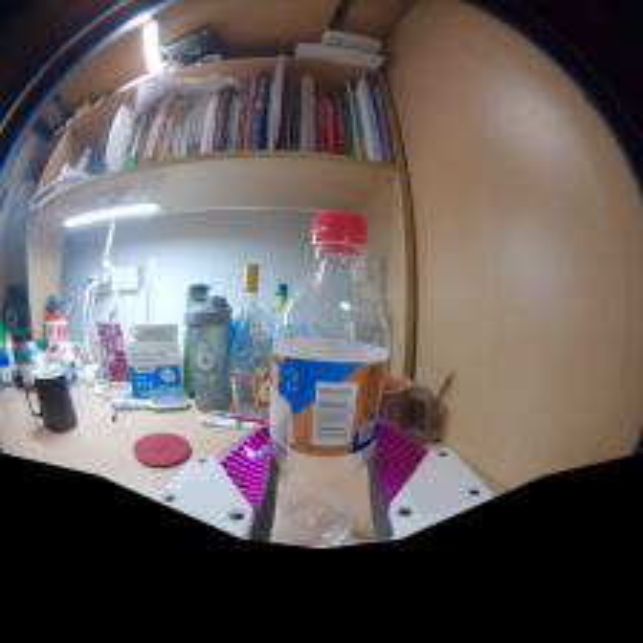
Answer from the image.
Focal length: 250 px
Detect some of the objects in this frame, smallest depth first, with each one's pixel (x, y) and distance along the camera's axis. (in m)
red round coaster: [156, 449]; 0.258 m
brown mug: [406, 406]; 0.350 m
gray shaker bottle: [208, 317]; 0.419 m
book: [331, 133]; 0.421 m
blue and white box: [153, 357]; 0.444 m

